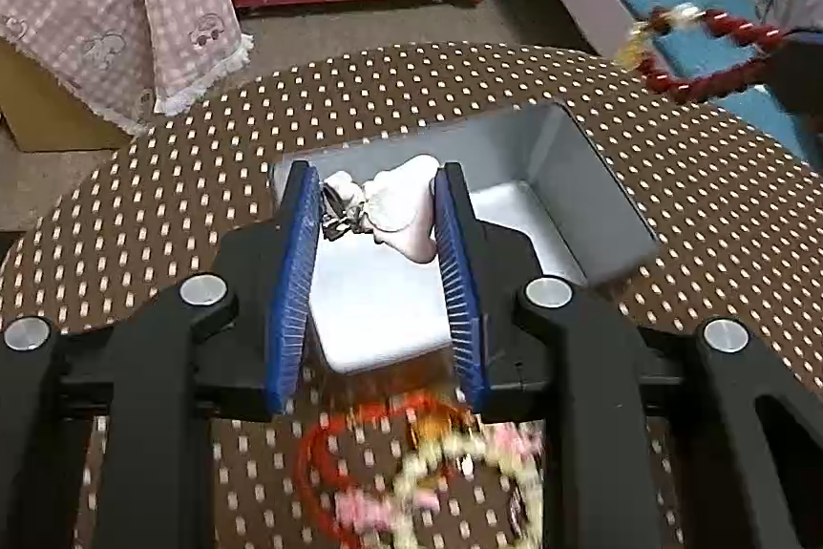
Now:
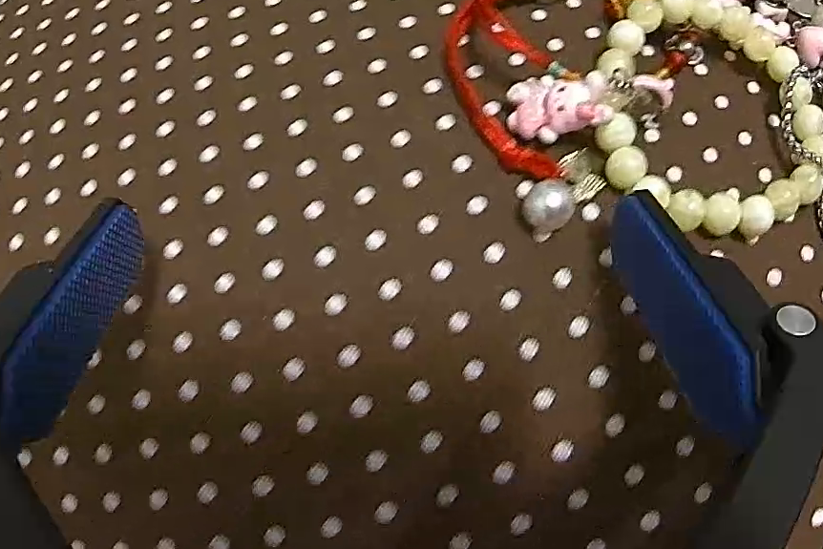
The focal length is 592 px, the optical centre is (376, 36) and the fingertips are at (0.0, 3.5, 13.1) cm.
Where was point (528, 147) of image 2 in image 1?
[346, 531]
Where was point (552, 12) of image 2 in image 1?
[369, 435]
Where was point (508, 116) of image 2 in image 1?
[334, 511]
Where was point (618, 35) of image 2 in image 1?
[408, 467]
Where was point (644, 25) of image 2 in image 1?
[427, 460]
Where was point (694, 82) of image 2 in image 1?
[462, 484]
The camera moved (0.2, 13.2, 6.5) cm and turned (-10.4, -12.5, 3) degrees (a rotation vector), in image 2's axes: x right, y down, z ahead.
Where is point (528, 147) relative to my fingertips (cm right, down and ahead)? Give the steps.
In image 1: (346, 531)
Lens distortion: too large to triangulate
Depth ≈ 13.6 cm
Right of the camera = (x - centre x) · depth / focal length = (528 - 376) · 13.6 / 592 = 3.5 cm
Down from the camera = (y - centre y) · depth / focal length = (147 - 36) · 13.6 / 592 = 2.5 cm
From the fingertips = (right, down, depth) - fingertips = (3.5, 2.5, 13.6) - (0.0, 3.5, 13.1) = (3.5, -1.0, 0.5) cm
Between the fingers? maybe
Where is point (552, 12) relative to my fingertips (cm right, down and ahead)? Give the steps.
In image 1: (369, 435)
Lens distortion: too large to triangulate
Depth ≈ 16.2 cm
Right of the camera ≈ 5.0 cm
Down from the camera ≈ -0.7 cm
From the fingertips = (right, down, depth) - fingertips = (5.0, -0.7, 16.2) - (0.0, 3.5, 13.1) = (5.0, -4.2, 3.1) cm
Between the fingers? no
